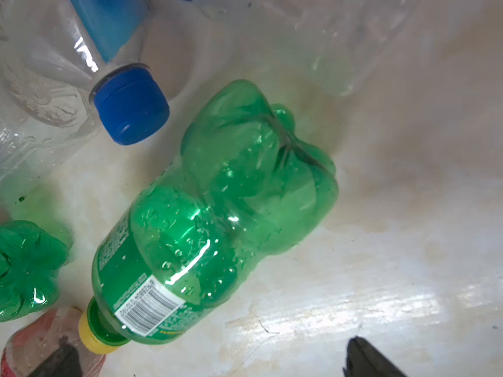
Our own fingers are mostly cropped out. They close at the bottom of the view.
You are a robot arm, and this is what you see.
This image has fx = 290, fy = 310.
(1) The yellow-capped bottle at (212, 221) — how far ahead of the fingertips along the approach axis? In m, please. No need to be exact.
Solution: I'd say 0.03 m.
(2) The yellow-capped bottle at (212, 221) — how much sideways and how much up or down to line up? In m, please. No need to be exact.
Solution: Translate 0.00 m right and 0.03 m up.
